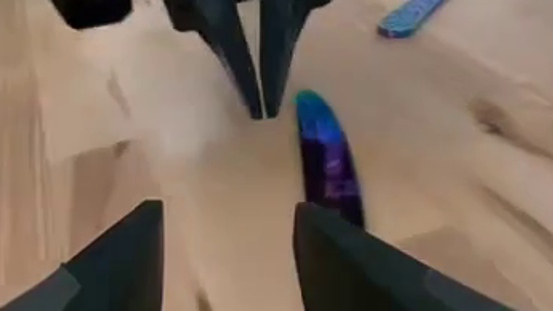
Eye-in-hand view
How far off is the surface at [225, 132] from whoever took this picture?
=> 246mm
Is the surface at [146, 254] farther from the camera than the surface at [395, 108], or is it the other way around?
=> the surface at [395, 108]
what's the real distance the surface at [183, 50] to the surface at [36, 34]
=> 118mm
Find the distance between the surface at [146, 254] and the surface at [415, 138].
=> 178mm
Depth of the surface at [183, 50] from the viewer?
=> 309mm
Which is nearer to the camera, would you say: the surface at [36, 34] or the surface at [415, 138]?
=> the surface at [415, 138]
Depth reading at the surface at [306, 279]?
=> 101mm
